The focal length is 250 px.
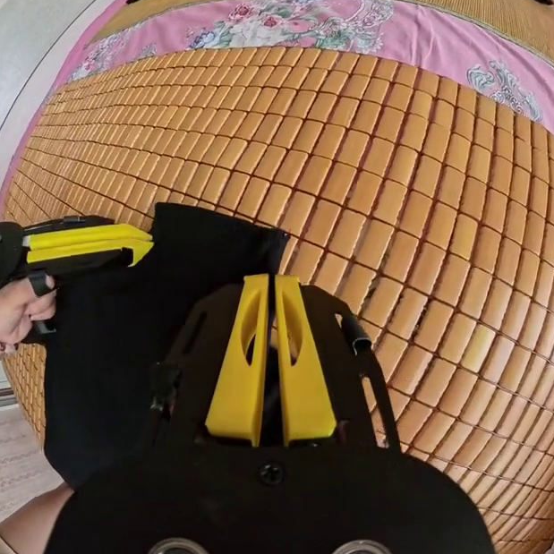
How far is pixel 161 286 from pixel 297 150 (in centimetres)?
18.9

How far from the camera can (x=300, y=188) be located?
0.698ft

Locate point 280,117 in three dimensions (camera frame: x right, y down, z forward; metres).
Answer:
(0.004, -0.164, 0.227)

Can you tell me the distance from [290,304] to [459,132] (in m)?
0.237

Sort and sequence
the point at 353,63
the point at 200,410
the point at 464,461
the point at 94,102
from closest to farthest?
the point at 200,410 < the point at 464,461 < the point at 353,63 < the point at 94,102

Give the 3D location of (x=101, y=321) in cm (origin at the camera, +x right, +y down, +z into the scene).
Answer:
(-21.3, 5.5, 25.7)

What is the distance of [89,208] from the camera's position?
290mm

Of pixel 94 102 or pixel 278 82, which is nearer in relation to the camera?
pixel 278 82

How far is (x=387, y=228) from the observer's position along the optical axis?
0.190 metres

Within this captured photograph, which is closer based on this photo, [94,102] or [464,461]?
[464,461]

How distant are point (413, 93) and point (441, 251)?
16.7 cm

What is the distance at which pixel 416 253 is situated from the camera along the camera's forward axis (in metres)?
0.183

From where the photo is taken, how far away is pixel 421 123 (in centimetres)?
18.6

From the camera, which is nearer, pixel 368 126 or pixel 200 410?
pixel 200 410

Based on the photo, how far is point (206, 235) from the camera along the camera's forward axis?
0.744ft

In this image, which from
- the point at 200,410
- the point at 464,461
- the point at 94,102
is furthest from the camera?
the point at 94,102

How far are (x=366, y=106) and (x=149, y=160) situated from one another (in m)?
0.257

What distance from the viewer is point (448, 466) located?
15.7 cm

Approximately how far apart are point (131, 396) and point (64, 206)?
0.320 m

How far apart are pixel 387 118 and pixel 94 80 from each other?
0.628 m

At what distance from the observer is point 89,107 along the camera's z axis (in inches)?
13.70

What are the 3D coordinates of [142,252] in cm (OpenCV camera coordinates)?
(-14.0, -2.5, 23.7)

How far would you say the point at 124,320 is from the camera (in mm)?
248
